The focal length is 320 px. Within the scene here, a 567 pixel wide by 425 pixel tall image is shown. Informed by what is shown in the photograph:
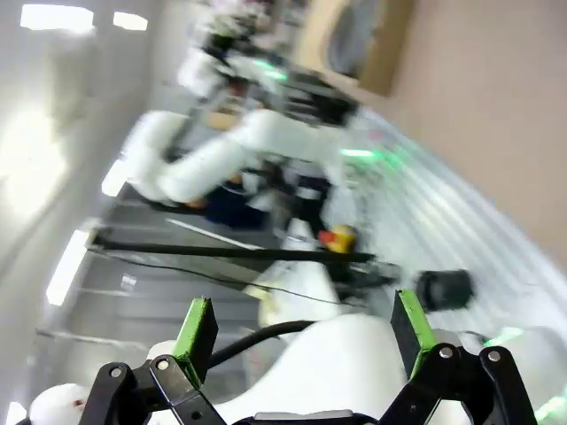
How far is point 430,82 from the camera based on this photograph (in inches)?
19.32

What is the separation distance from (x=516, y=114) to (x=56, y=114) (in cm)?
291.8

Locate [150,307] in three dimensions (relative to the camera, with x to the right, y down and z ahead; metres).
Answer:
(-1.364, 0.912, 3.026)

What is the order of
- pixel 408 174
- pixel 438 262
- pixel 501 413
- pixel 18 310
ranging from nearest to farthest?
pixel 501 413, pixel 438 262, pixel 408 174, pixel 18 310

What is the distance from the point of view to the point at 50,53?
69.16 inches

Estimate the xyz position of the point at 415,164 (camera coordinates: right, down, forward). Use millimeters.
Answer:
(327, -134, 745)

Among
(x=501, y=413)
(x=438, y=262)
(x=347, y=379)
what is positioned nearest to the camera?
(x=501, y=413)

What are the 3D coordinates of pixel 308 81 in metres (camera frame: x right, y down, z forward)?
(0.196, -1.072, 2.360)

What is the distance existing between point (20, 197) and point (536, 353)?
8.818 feet

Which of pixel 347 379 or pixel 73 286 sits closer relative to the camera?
pixel 347 379

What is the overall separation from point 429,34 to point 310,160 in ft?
1.71

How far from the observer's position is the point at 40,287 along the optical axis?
2.15 meters

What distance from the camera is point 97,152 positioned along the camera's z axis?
3.24 metres

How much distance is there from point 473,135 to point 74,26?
3.03 m

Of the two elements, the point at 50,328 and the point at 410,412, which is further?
the point at 50,328

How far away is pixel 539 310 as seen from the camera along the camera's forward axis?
0.37m

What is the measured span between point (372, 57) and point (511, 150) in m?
0.35

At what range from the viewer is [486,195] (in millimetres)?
373

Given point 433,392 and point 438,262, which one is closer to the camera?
point 433,392

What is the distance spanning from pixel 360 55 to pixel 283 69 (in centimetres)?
171.8

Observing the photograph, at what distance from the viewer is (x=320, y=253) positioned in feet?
2.18

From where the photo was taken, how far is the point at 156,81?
17.268 ft

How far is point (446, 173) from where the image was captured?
63.8cm
